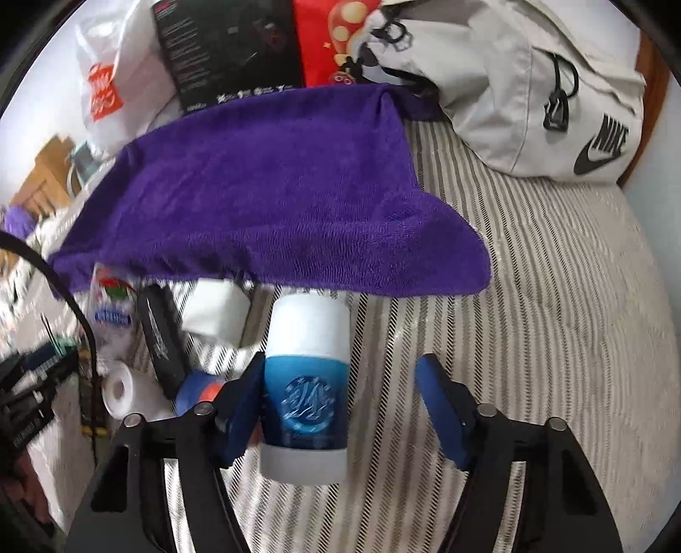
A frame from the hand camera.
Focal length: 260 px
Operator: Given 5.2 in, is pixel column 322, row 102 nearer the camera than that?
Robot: nope
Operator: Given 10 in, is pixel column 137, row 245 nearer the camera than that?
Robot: yep
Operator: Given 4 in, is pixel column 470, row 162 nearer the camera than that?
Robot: nope
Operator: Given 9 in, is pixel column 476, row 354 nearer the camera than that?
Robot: yep
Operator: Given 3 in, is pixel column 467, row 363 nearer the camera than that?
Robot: nope
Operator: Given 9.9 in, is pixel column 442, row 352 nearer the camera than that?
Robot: yep
